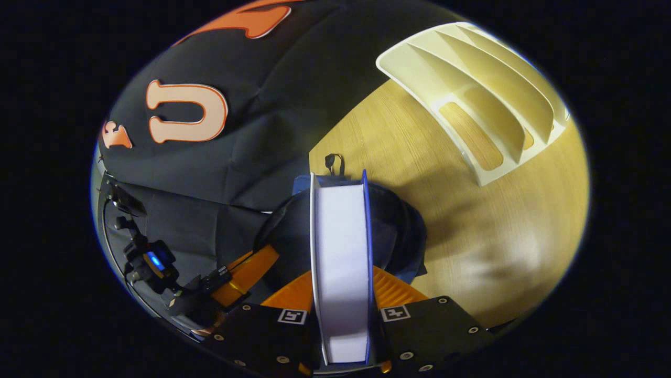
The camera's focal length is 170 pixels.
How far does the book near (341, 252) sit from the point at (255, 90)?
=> 49.0 centimetres
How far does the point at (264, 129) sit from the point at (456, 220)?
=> 59.9 centimetres
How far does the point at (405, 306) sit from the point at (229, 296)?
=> 20.7 centimetres
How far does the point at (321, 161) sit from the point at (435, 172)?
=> 40.8 centimetres
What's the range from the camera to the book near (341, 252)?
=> 11.2 centimetres
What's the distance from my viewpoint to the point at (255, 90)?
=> 34.2 centimetres
